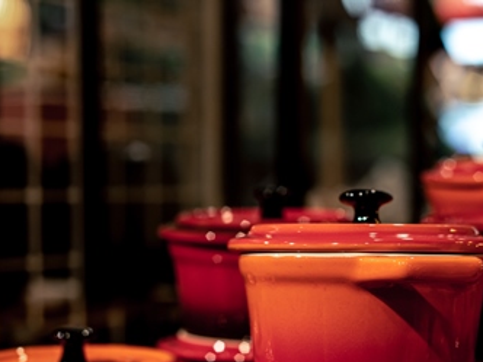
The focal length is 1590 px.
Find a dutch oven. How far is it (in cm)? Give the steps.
Location: (365, 301)
Edges: (249, 298), (482, 304)
Apparent size = sqrt((482 - 249)^2 + (304 - 298)^2) = 233 px
Real size: about 9.2 cm
Depth = focal length * real size / apparent size = 1590 * 9.2 / 233 = 62.8 cm
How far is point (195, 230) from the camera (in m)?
0.748
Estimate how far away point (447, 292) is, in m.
0.632
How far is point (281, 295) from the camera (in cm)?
64.0
